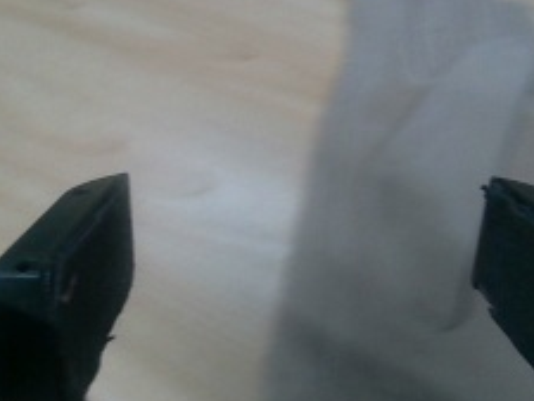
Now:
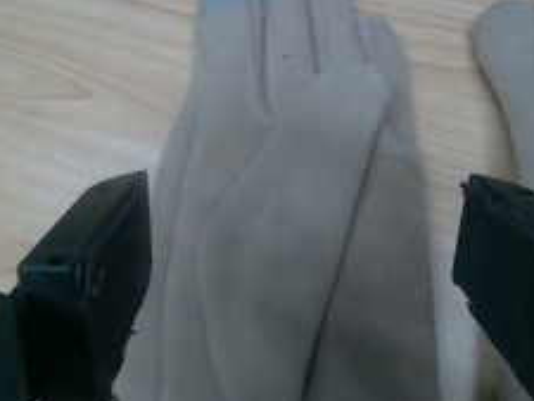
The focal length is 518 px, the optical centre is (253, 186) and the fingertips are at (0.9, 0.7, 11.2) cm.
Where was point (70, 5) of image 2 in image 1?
out of view
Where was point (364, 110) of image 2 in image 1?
[512, 77]
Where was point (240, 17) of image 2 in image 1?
out of view
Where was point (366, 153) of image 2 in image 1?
[514, 112]
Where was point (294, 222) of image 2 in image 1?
[451, 166]
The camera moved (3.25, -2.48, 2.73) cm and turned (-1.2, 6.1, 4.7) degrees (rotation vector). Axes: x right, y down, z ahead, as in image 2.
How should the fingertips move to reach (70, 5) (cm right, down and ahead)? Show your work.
Match in image 1: out of view, so can't triangulate
Estimated depth ≈ 21.9 cm
Right of the camera = (x − centre x) × depth ÷ focal length = (70 − 253) × 21.9 ÷ 518 = -7.7 cm
Down from the camera = (y − centre y) × depth ÷ focal length = (5 − 186) × 21.9 ÷ 518 = -7.7 cm
From the fingertips = (right, down, depth) − fingertips = (-7.7, -7.7, 21.9) − (0.9, 0.7, 11.2) = (-8.6, -8.4, 10.7) cm
If I closed now, would that point be between the fingertips? no
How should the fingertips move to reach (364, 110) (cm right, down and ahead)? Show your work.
Match in image 1: (512, 77)
Lens distortion: small
Without the rotation = (512, 77) rotated by (1.2, -6.1, -4.7) degrees = (438, 53)
Disparity in x = 438 − 364 = 74 px
Pixels from centre = 438 − 253 = 185 px
Depth = (focal length × move right − pixels from centre × move ahead) ÷ disparity = (518 × 3.25 − 185 × 2.73) ÷ 74 = (1683.5 − 505.05) ÷ 74 = 1178.45 ÷ 74 = 15.9 cm
Right of the camera = (x − centre x) × depth ÷ focal length = (364 − 253) × 15.9 ÷ 518 = 3.4 cm
Down from the camera = (y − centre y) × depth ÷ focal length = (110 − 186) × 15.9 ÷ 518 = -2.3 cm
From the fingertips = (right, down, depth) − fingertips = (3.4, -2.3, 15.9) − (0.9, 0.7, 11.2) = (2.5, -3.0, 4.7) cm
If I closed now, would that point be between the fingertips? no
